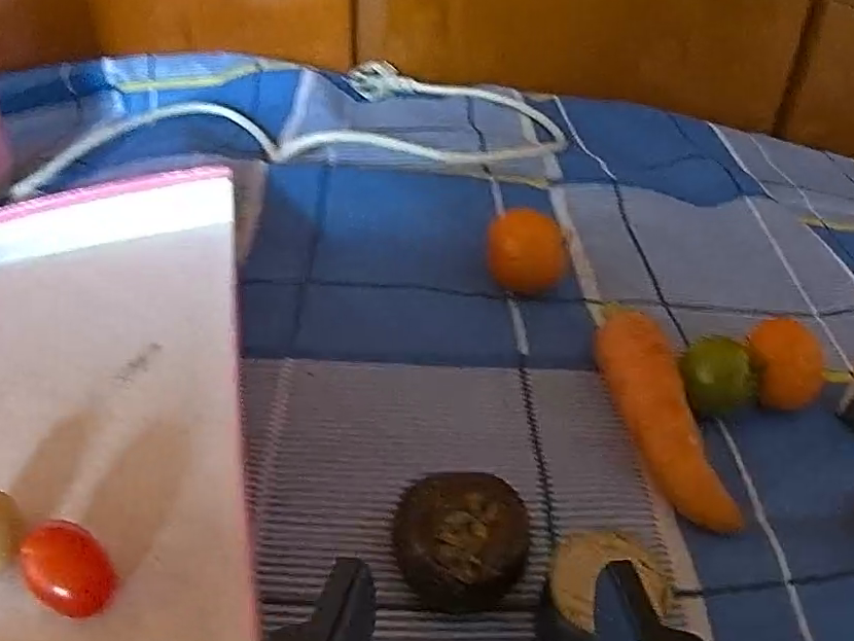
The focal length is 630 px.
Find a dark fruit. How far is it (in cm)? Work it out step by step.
Position in the image: (462, 538)
Endpoints: (461, 472), (461, 613)
Apparent span = 613 - 472 = 141 px
True span ~ 4.1 cm
Distance = focal length * true span / apparent span = 630 * 4.1 / 141 = 18.3 cm
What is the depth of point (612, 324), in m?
0.242
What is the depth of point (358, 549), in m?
0.185
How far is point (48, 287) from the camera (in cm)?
25.0
